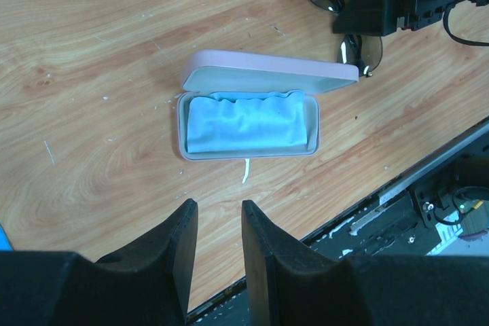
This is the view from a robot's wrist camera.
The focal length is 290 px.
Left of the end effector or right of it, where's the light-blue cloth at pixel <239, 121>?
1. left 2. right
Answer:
2
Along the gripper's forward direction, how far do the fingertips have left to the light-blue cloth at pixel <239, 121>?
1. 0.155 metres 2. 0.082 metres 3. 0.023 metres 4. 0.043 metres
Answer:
1
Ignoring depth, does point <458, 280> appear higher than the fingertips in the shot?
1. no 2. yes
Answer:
1
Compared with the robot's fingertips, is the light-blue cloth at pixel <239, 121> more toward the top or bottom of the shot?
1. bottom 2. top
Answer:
2
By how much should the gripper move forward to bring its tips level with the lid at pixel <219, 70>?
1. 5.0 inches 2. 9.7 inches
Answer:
1
